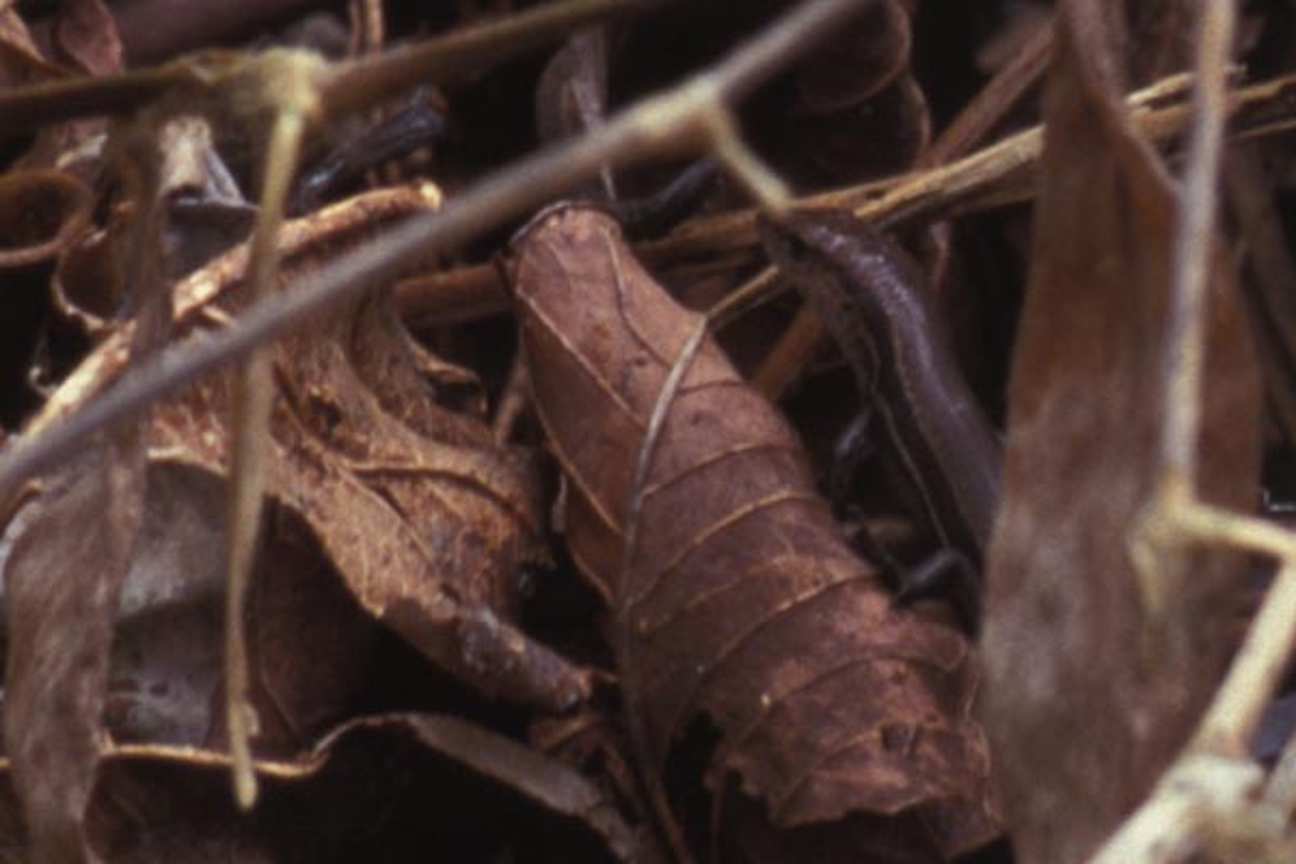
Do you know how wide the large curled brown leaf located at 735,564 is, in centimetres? 2.4 centimetres
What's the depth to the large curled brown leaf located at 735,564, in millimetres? 302 millimetres
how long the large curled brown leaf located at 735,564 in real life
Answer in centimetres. 7.3 centimetres
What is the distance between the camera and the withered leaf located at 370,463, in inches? 11.8 inches
